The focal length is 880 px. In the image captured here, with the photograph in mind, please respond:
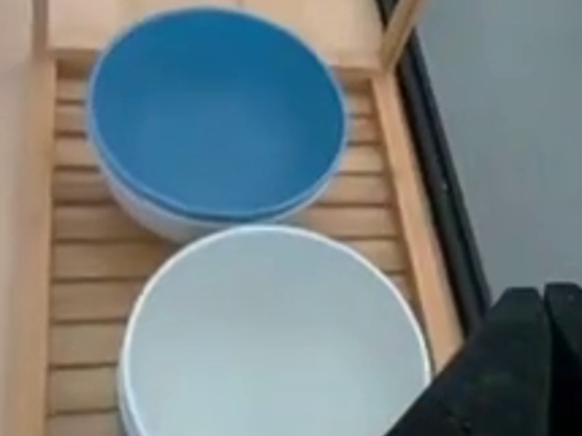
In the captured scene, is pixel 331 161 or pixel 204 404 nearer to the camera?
pixel 204 404

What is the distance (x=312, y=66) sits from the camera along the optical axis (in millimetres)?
564

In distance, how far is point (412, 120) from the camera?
655mm

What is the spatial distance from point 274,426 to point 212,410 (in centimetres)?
3.3

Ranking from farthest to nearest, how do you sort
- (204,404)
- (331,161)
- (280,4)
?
1. (280,4)
2. (331,161)
3. (204,404)

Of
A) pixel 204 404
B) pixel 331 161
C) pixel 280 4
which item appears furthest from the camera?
pixel 280 4

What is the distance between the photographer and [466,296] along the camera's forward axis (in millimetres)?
574

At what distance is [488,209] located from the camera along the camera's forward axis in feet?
5.574

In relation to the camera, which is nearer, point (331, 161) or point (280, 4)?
point (331, 161)

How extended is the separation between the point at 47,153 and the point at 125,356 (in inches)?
8.03

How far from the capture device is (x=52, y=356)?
1.688 ft

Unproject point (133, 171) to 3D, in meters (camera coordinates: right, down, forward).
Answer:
(-0.090, -0.028, 0.542)

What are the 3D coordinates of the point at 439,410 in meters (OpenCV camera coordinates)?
(0.012, 0.016, 0.071)

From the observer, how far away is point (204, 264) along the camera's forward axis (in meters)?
0.458

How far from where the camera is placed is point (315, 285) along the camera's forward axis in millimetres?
484

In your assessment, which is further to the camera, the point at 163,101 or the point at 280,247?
the point at 163,101

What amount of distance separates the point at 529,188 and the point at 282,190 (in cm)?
129.8

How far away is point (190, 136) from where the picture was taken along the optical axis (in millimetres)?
576

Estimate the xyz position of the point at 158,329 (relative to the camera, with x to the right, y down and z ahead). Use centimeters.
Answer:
(-6.2, 5.4, 45.0)

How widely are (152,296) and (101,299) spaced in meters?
0.110

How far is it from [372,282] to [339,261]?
0.069 ft

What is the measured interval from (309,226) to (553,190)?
4.216ft

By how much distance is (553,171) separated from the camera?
1787 millimetres
